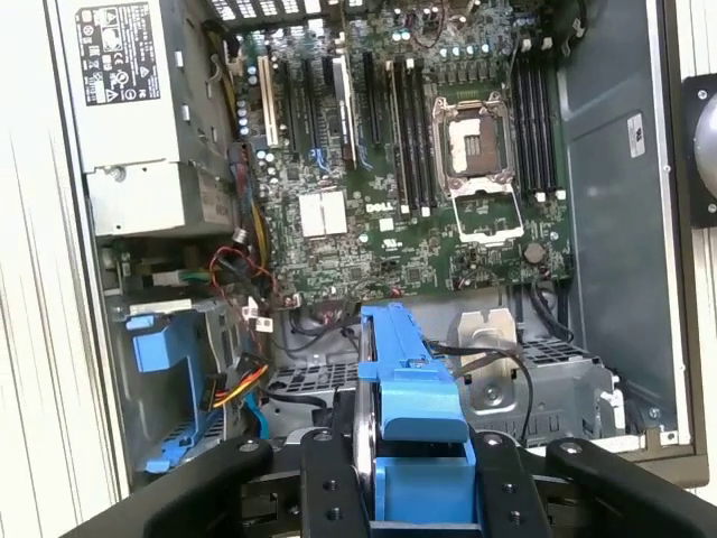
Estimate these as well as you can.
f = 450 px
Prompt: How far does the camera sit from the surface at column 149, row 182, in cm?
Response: 30.6 centimetres

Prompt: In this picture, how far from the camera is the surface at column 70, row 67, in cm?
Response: 29.9 centimetres

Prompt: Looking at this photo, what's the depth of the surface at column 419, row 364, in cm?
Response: 12.2 centimetres

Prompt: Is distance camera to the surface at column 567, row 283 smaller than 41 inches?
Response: yes

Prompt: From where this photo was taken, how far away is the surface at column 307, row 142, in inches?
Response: 17.8 inches

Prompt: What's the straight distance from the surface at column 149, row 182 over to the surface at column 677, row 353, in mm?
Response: 391 millimetres

